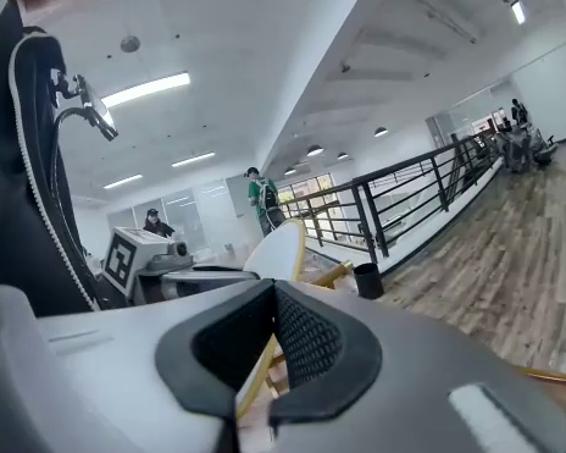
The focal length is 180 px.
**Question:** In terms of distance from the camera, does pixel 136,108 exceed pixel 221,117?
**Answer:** no

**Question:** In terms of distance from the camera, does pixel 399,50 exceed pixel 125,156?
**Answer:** no

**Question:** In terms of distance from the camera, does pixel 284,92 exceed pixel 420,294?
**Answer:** yes

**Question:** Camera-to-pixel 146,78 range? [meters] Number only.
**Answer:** 1.92

